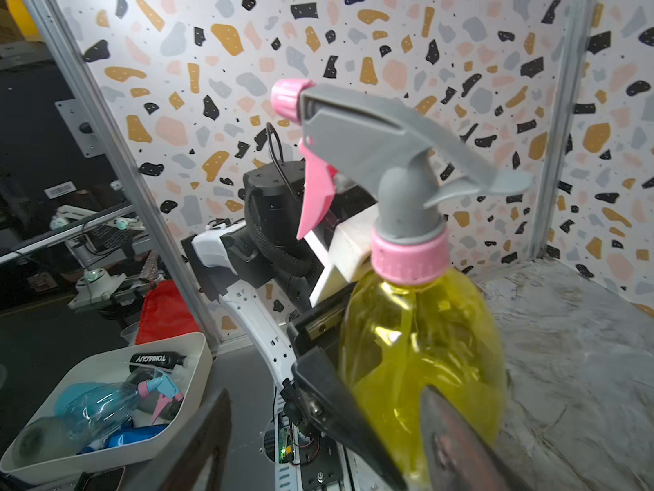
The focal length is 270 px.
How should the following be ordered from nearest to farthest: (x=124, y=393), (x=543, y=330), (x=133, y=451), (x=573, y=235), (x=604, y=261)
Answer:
(x=133, y=451)
(x=124, y=393)
(x=543, y=330)
(x=604, y=261)
(x=573, y=235)

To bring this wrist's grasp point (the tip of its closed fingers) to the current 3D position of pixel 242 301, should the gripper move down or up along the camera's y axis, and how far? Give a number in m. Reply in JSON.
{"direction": "down", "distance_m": 0.037}

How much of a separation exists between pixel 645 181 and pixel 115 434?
119.7cm

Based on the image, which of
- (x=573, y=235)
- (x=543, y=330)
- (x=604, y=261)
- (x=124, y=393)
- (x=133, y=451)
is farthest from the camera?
(x=573, y=235)

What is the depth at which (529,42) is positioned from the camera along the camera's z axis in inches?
24.58

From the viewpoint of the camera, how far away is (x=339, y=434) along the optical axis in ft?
0.472

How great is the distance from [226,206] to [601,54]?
0.888 meters

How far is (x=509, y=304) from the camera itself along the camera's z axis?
27.82 inches

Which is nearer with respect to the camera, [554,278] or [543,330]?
[543,330]

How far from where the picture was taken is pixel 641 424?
1.482ft

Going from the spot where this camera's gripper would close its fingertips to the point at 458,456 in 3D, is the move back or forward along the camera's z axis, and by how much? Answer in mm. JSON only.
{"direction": "back", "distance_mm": 25}

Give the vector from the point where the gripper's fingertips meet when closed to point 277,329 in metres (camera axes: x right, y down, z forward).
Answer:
(-0.088, 0.087, 0.390)

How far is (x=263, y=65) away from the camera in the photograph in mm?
563

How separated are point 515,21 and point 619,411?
0.741 meters

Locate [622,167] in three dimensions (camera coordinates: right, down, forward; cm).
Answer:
(65.6, -16.2, 61.0)

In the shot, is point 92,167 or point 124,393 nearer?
point 124,393

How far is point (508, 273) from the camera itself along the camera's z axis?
805 mm

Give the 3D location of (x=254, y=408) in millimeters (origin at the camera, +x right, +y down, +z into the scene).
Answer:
(-159, 332, 601)

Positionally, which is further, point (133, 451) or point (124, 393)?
point (124, 393)

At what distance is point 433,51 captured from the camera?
606mm

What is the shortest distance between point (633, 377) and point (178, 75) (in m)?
1.017

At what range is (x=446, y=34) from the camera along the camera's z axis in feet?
1.959

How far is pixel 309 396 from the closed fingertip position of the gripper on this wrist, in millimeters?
69

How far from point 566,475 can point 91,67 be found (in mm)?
1016

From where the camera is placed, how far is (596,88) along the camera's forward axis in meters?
0.621

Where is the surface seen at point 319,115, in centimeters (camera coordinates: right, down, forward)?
(-0.3, -4.4, 10.0)

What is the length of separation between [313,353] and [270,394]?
54.4 centimetres
